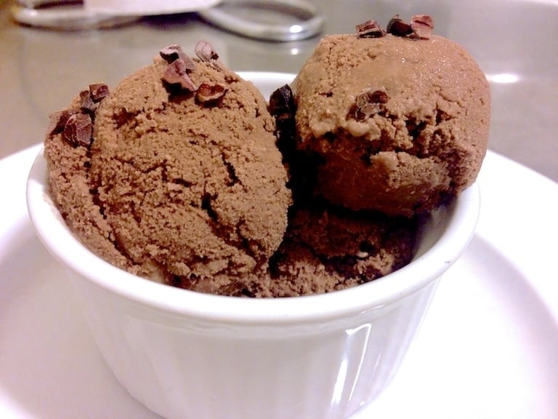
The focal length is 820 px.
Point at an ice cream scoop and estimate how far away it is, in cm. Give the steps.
Location: (174, 172)
Endpoints: (58, 124), (285, 226)
Span in the image = sqrt((285 - 58)**2 + (226 - 124)**2) = 249 px
True span ~ 5.1 cm
Distance = focal length * true span / span in the image = 820 * 5.1 / 249 = 16.8 cm
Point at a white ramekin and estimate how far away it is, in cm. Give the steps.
Location: (252, 332)
Endpoints: (89, 325), (415, 329)
Span in the image = sqrt((415 - 89)**2 + (329 - 325)**2) = 326 px
True span ~ 6.6 cm
Distance = focal length * true span / span in the image = 820 * 6.6 / 326 = 16.6 cm
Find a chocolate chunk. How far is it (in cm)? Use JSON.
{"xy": [368, 104], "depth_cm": 16.4}
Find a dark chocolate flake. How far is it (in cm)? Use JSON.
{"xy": [282, 103], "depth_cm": 18.0}
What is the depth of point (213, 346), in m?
0.160
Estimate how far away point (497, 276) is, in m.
0.220
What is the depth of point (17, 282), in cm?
21.3
